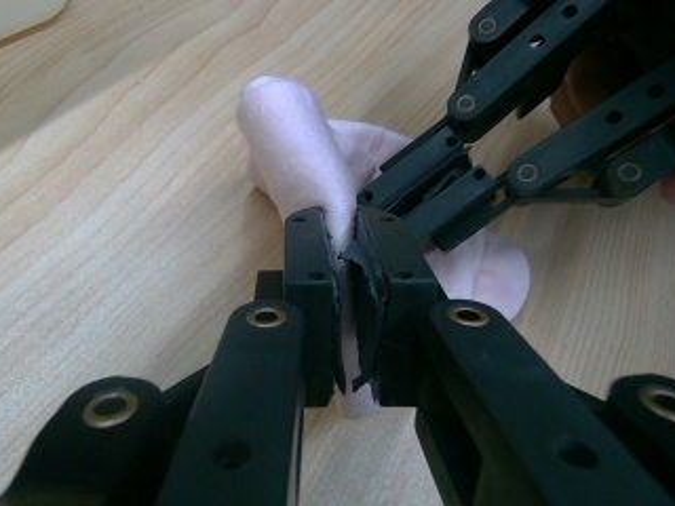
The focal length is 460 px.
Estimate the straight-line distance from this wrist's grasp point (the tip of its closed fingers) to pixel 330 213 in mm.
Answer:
18

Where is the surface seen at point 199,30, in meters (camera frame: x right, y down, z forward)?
(-0.062, -0.100, 0.201)

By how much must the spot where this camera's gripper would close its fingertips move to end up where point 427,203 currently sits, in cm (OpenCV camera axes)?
(2.2, -1.5, 1.4)

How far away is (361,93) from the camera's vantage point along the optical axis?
0.21m

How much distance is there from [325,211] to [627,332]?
13.7cm

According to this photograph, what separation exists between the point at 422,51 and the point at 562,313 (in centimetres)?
15.2

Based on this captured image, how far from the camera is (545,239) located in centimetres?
18.8

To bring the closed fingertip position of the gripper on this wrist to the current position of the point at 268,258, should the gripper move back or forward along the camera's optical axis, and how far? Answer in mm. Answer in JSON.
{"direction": "forward", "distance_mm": 33}

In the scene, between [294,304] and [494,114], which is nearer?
[294,304]

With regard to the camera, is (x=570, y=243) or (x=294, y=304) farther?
(x=570, y=243)

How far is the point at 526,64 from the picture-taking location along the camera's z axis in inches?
5.16

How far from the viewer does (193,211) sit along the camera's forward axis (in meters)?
0.15

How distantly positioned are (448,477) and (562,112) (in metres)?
0.14

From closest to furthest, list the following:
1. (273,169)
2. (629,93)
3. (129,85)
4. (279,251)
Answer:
(273,169)
(629,93)
(279,251)
(129,85)

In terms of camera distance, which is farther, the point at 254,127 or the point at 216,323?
the point at 216,323

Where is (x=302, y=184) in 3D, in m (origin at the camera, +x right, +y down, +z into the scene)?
(-0.008, -0.015, 0.098)

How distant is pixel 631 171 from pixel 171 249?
0.13 m

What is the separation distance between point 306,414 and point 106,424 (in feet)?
0.26

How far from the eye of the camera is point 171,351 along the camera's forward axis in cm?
12.1

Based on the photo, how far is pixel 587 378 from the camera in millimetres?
156

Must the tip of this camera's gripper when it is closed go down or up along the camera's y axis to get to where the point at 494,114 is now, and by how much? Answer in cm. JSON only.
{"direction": "up", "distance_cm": 4.2}

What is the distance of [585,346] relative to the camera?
0.16 meters

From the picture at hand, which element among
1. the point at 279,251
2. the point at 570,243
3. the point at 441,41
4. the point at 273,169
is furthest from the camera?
the point at 441,41

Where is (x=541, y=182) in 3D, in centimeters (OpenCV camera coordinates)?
(5.4, -1.9, 12.5)

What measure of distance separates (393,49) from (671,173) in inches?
5.88

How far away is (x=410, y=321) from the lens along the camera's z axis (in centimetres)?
7.4

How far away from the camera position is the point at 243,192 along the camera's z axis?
15.7 centimetres
